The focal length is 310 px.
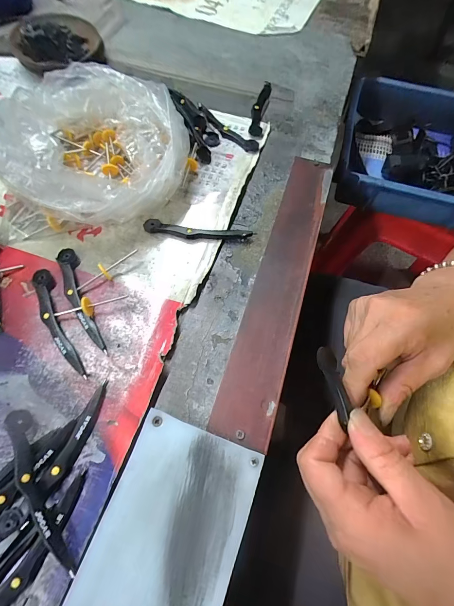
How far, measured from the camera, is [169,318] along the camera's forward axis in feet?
0.92

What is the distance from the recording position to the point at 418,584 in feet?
0.49

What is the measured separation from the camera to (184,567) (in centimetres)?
20.2

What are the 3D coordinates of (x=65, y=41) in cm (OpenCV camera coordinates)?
(-22.2, -36.0, 42.1)

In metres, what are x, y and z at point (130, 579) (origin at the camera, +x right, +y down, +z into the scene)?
(-0.062, 0.178, 0.197)

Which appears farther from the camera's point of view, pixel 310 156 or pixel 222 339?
pixel 310 156

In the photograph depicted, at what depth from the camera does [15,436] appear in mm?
224

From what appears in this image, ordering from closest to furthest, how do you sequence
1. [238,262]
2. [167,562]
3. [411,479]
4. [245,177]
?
[411,479]
[167,562]
[238,262]
[245,177]

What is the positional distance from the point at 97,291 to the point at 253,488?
216 mm

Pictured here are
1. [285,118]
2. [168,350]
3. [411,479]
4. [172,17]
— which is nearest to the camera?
[411,479]

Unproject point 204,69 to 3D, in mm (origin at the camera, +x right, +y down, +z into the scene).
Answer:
(-33, -342, 448)

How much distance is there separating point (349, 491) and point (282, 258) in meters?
0.21

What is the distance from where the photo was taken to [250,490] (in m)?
0.22

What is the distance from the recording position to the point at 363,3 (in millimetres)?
555

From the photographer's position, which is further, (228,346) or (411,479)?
(228,346)

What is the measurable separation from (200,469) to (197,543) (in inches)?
1.74

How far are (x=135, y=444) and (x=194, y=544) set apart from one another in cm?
7.8

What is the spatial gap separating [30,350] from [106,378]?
0.236 ft

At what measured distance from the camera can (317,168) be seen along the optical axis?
364 mm

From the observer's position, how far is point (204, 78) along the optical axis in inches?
17.20

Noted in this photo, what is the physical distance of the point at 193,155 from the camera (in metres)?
0.36

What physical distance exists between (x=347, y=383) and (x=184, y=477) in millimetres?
136

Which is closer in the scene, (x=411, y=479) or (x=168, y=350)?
(x=411, y=479)
